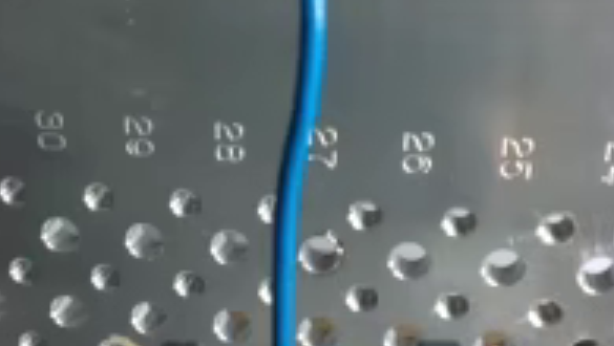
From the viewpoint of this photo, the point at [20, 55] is 203 mm away.
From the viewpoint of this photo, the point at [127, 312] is 221 mm away.
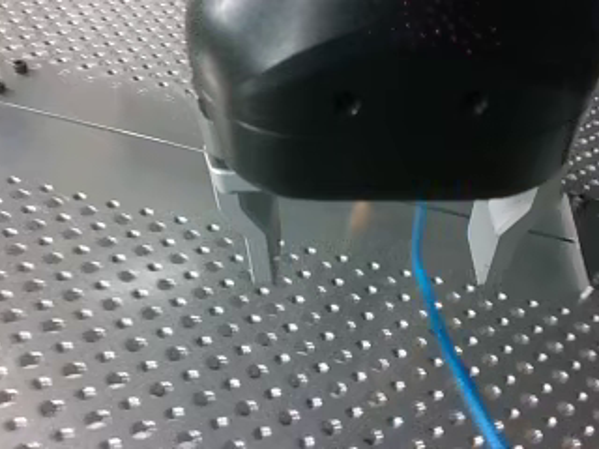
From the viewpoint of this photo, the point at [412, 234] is 368 mm away.
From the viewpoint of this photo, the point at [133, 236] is 332 mm away.
